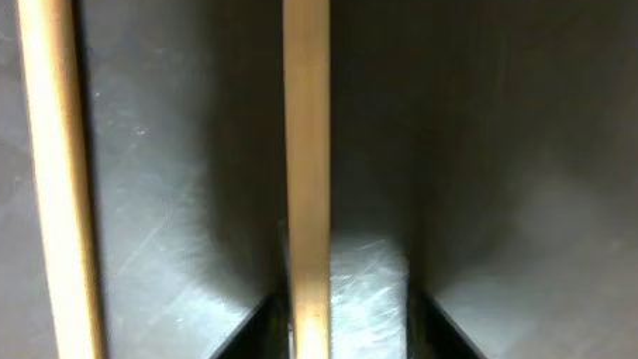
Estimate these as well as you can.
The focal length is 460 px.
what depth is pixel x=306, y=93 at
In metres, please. 0.077 m
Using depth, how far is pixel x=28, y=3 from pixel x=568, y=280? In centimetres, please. 11.2 cm
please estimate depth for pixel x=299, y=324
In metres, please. 0.092 m
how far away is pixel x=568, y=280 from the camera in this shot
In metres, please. 0.093 m
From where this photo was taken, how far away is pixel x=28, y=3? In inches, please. 2.9 in
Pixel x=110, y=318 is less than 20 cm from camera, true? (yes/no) Yes
